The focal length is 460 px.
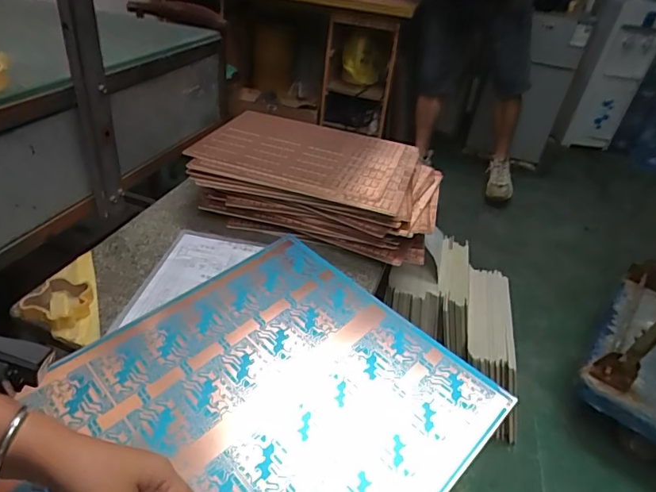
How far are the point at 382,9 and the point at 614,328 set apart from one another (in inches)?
54.95

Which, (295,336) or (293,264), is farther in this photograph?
(293,264)

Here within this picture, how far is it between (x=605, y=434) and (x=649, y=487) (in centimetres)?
12.7

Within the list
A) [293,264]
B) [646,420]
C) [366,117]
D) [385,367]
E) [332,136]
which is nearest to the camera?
[385,367]

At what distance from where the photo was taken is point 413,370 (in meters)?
0.540

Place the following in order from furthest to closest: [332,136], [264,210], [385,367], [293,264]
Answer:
[332,136]
[264,210]
[293,264]
[385,367]

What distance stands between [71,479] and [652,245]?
1850 millimetres

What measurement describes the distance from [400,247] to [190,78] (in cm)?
47.6

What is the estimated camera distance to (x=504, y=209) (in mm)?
2077

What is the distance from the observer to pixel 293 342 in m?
0.558

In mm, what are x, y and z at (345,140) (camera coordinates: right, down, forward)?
(32, -196, 859)

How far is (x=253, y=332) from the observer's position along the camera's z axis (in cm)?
55.7

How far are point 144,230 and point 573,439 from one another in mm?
1088

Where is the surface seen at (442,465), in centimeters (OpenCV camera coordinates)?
(11.2, 21.6, 45.9)

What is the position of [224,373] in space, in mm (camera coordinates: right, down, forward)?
(-118, 144, 515)

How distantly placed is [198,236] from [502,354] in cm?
67.2

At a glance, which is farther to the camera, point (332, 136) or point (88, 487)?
point (332, 136)

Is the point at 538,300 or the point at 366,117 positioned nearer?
the point at 538,300

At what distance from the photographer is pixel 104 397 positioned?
47.8 cm

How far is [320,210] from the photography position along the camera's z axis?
0.709 metres

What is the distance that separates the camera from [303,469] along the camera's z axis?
17.61 inches

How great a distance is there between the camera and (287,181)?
70.9 centimetres

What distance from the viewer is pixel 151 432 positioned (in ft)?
1.505
